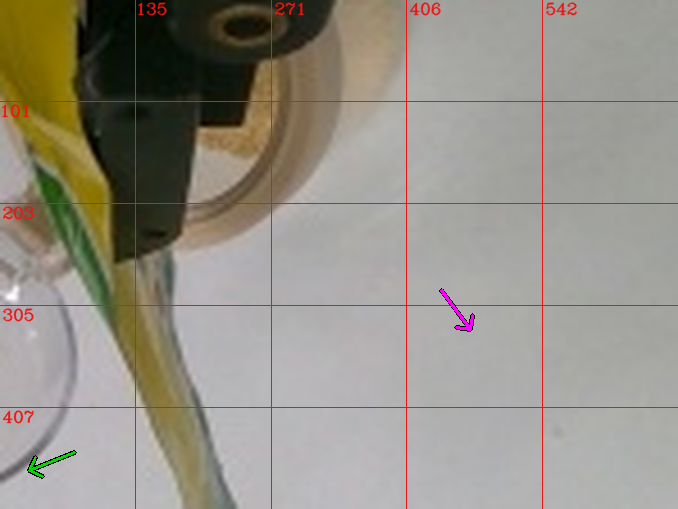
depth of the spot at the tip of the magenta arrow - 31.3 centimeters
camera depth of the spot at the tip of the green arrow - 37.3 centimeters
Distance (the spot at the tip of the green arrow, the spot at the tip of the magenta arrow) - 17.9 centimeters
